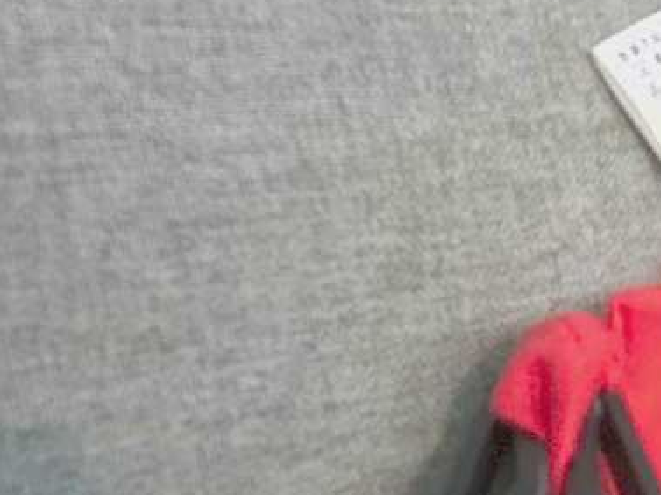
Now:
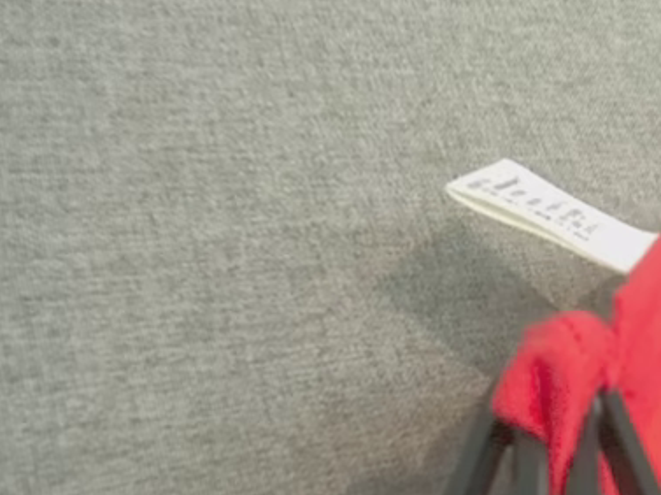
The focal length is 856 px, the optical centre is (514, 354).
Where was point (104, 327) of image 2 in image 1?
[283, 268]
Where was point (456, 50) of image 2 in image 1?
out of view
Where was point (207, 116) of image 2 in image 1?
out of view
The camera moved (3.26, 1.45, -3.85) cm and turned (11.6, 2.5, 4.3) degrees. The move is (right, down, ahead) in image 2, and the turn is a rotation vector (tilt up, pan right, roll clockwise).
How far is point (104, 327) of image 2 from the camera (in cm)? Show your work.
Same point in image 1: (283, 268)
Lens distortion: small
With the camera's turn undone = (283, 268) rotated by (-11.6, -2.5, -4.3) degrees = (242, 461)
Parallax in x = 242 − 104 = 138 px
Pixels from centre = 242 − 514 = -272 px
Depth = (focal length × move right − pixels from centre × move ahead) ÷ parallax = (856 × 3.26 − (-272) × (-3.85)) ÷ 138 = (2790.56 − 1047.2) ÷ 138 = 1743.36 ÷ 138 = 12.6 cm
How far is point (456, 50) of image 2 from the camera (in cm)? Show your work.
Same point in image 1: out of view, so can't triangulate
Depth ≈ 17.8 cm
